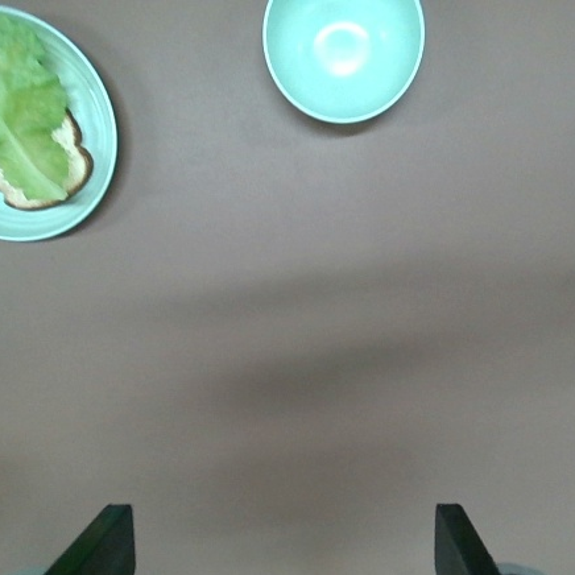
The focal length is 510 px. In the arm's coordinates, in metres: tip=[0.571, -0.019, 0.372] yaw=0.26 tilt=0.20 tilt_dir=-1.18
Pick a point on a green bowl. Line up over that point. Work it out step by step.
Green bowl: pixel (344, 58)
Going straight down, the gripper lands at: (297, 279)
Gap right in the picture ≈ 0.051 m
Gap up in the picture ≈ 0.208 m
Picture right, in the arm's axes = (cos(yaw), sin(yaw)) = (cos(0.26), sin(0.26)) = (0.966, 0.257)
Picture up, in the arm's axes = (-sin(yaw), cos(yaw)) = (-0.257, 0.966)
Move = gap right × picture right + gap up × picture up = 0.051 × (0.966, 0.257) + 0.208 × (-0.257, 0.966) = (-0.004, 0.214) m
Target = tip + move = (0.571, -0.019) + (-0.004, 0.214) = (0.567, 0.195) m
Length of the move = √((-0.004)² + 0.214²) = 0.214 m
Lined up to begin with (within 0.02 m)? 0.214 ≥ 0.02, so no
